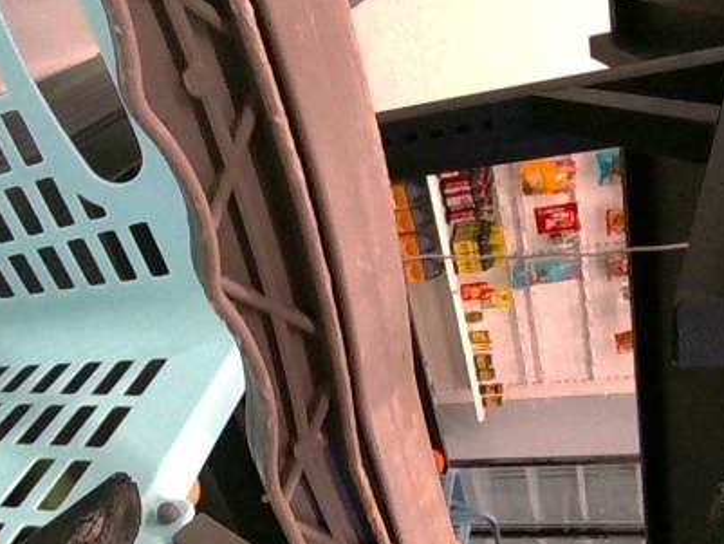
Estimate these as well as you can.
the teal basket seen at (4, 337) z distance from camera (centimetres): 33.2
the teal basket L/R of the fingertips: left
